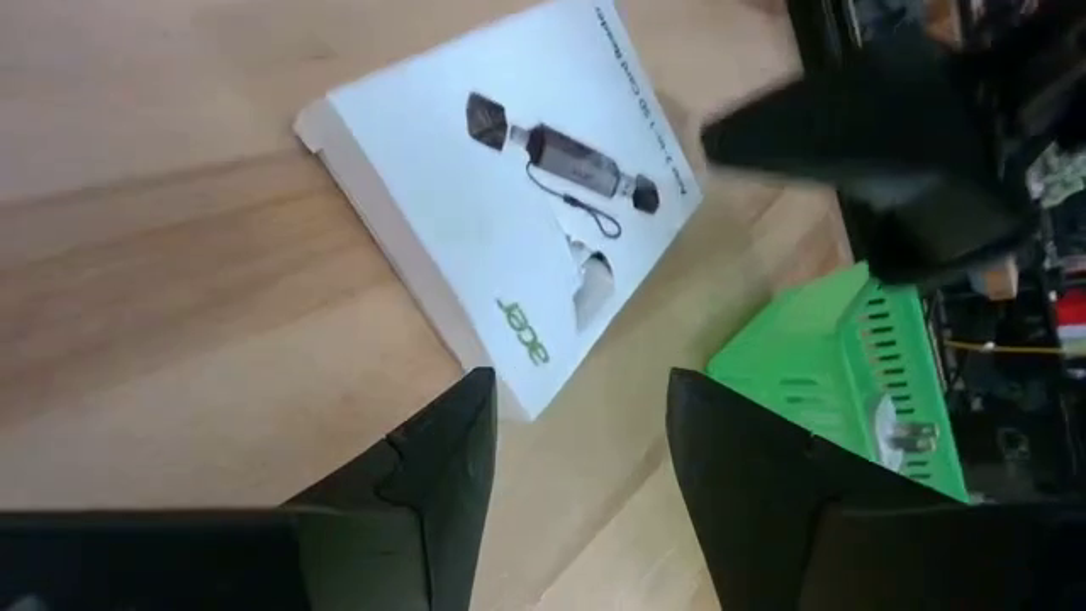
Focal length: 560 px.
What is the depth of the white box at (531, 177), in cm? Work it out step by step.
Physical span ~ 8.2 cm
Edges: (440, 48), (622, 306)
Apparent span = sqrt((622 - 440)**2 + (306 - 48)**2) = 316 px
Depth = focal length * physical span / apparent span = 560 * 8.2 / 316 = 14.5 cm
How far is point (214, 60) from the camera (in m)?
0.10
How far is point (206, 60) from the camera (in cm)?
10.1
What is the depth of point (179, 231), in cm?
9.5
